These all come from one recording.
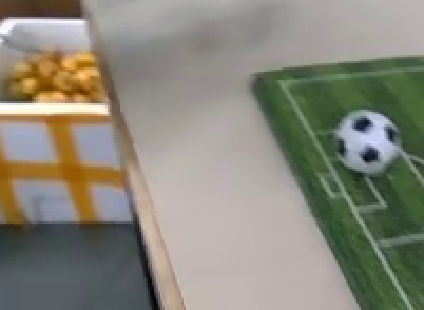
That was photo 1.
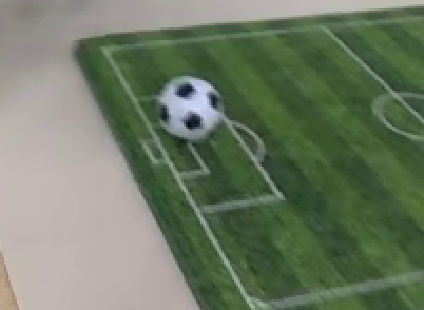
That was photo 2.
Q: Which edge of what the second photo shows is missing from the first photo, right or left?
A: right
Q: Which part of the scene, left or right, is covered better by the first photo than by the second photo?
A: left
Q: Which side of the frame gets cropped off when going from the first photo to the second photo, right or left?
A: left
